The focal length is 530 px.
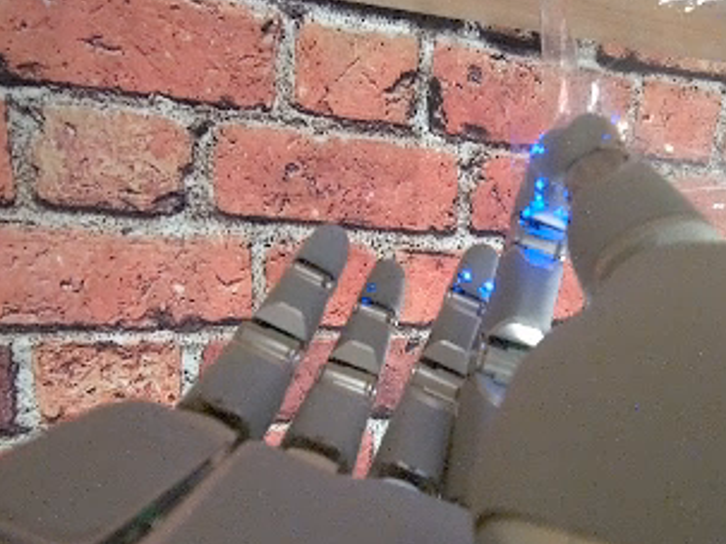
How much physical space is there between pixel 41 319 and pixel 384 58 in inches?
11.12

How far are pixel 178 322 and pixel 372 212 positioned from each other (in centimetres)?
15.6

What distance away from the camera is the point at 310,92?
15.62 inches

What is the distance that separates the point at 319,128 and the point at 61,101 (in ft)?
0.510

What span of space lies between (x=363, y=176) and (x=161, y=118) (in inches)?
5.23

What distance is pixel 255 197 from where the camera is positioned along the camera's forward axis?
1.303 ft

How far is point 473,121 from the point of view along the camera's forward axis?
0.418 meters

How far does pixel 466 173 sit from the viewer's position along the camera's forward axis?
0.420m

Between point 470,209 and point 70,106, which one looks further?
point 470,209

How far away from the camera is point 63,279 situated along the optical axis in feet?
1.262

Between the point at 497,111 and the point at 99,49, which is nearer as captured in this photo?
the point at 99,49

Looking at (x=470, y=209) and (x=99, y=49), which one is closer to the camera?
(x=99, y=49)

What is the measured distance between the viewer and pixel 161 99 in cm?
38.4

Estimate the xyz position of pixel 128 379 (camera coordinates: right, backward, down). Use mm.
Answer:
(-161, -396, 72)

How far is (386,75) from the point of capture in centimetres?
40.4

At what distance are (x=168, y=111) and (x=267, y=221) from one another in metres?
0.085

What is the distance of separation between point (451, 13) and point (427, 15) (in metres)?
0.020

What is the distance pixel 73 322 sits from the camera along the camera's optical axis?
1.272 ft

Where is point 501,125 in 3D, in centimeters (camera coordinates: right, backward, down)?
(11.1, -42.2, -10.4)

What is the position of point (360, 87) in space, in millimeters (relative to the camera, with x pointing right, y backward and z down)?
(2, -402, -118)

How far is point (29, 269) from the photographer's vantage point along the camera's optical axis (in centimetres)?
38.1
